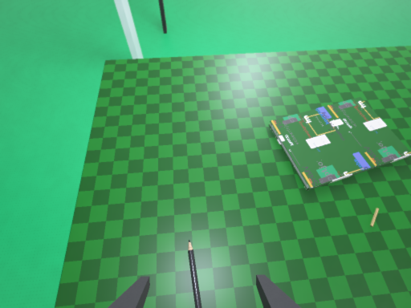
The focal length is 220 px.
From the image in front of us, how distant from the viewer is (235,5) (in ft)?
7.039

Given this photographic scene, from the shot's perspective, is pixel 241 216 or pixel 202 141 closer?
pixel 241 216

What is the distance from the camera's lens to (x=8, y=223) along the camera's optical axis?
1093mm

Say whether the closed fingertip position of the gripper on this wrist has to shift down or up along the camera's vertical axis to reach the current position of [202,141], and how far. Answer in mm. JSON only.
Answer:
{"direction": "up", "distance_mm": 88}

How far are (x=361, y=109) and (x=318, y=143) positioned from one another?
0.407 feet

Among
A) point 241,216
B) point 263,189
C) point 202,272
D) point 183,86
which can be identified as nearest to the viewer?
point 202,272

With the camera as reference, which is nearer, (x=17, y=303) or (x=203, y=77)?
(x=203, y=77)

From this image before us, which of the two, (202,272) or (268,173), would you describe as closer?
(202,272)

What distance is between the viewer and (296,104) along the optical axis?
0.422 meters

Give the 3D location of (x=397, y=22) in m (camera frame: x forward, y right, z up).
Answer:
(2.030, 1.797, 1.227)

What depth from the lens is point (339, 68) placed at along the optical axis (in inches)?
18.70

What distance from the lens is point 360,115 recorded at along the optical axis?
39.6 centimetres

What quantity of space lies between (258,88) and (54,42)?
6.913 ft

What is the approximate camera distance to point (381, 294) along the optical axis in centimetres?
26.9

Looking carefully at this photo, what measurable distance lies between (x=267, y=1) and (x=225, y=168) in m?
2.475

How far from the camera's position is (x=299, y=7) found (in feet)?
7.043

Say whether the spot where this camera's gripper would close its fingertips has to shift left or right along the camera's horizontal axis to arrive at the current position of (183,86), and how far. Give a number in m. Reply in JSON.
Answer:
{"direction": "left", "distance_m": 0.044}

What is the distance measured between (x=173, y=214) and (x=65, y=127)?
4.582 ft

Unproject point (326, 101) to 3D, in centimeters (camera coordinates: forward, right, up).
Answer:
(42.7, 23.7, 10.3)

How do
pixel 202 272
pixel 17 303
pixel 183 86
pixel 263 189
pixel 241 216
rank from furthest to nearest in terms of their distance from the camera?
1. pixel 17 303
2. pixel 183 86
3. pixel 263 189
4. pixel 241 216
5. pixel 202 272

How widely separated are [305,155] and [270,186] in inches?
3.13

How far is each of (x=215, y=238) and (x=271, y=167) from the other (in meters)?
0.145

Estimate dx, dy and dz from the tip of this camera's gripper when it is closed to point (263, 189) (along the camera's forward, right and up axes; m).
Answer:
(0.221, 0.091, 0.013)

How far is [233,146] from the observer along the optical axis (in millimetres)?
373

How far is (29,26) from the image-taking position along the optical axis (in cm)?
192.1

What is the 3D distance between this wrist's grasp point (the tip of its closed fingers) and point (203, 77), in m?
0.410

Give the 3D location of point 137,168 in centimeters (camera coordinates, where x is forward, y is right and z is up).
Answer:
(34.9, -10.9, -2.4)
